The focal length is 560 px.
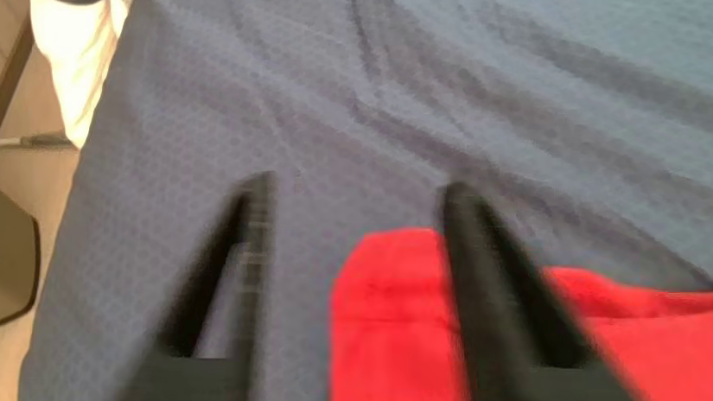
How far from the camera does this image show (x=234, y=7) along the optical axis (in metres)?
0.350

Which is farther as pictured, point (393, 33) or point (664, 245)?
point (393, 33)

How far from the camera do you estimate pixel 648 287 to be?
0.232 metres

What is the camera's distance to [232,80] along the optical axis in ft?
1.036

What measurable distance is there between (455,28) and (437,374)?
7.69 inches

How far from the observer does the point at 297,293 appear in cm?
24.4

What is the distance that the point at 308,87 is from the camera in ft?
1.003

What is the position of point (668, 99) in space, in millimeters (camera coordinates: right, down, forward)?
(148, -48, 279)

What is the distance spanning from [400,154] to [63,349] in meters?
0.182

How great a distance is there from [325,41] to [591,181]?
16.1cm

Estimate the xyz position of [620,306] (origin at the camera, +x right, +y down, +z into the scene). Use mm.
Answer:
(102, 41, 225)

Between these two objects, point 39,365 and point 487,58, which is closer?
point 39,365

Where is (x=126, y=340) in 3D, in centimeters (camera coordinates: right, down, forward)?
(-10.2, 6.2, 23.9)

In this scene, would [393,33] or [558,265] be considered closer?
[558,265]

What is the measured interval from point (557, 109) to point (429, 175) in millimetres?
72

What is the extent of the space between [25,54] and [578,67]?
1.338 m

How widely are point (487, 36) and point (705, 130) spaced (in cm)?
11.5

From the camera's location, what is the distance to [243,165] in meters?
0.283

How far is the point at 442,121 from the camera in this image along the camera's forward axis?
283mm

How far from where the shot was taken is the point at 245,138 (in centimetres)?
29.2

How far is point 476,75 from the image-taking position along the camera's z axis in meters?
0.298
